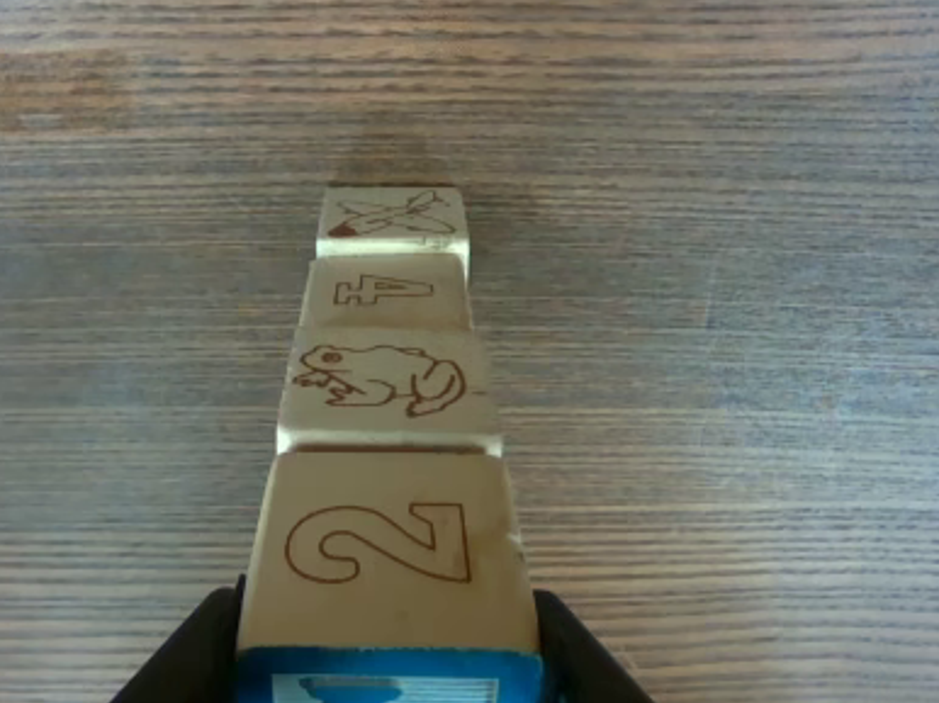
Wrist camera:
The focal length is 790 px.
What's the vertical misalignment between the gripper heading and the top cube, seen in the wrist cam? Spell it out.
up one inch
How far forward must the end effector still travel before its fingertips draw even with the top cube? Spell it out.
three inches
